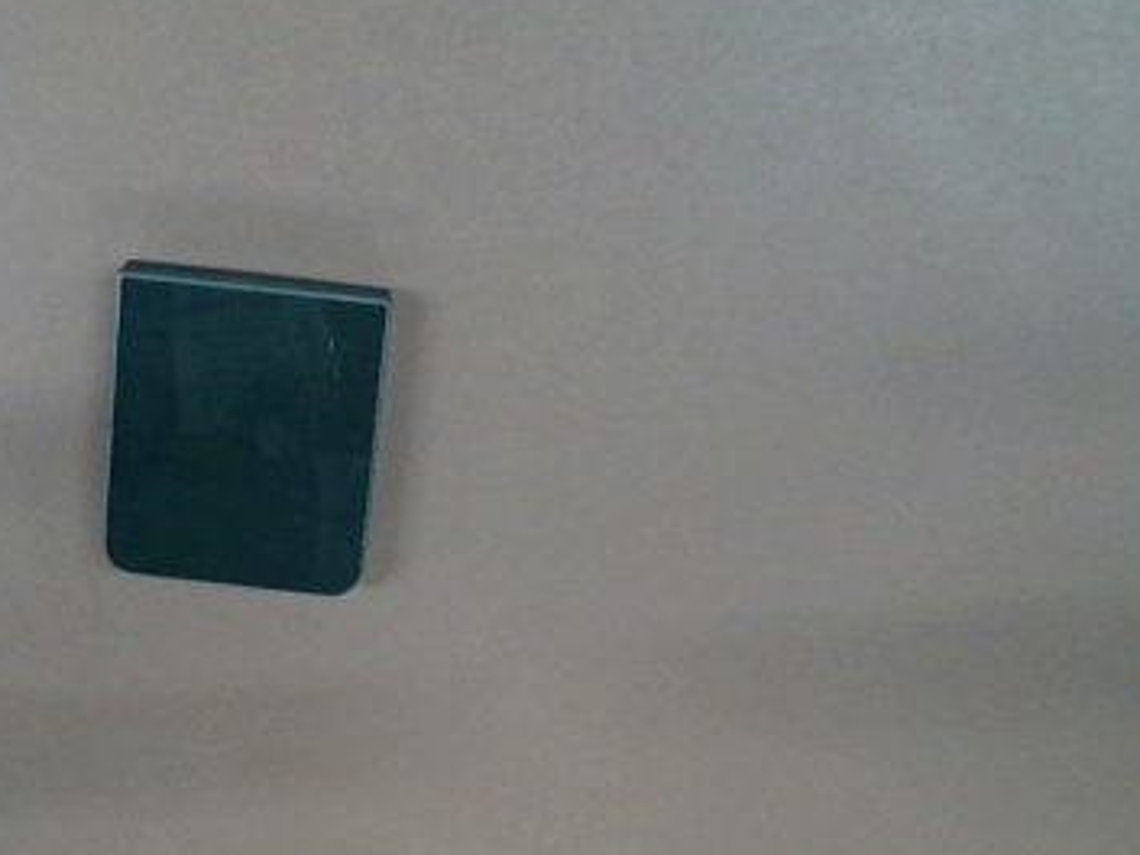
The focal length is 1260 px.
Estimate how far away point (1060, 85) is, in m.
0.321
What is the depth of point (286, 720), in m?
0.371
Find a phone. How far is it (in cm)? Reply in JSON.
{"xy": [247, 432], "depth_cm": 33.6}
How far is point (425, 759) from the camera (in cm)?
37.2
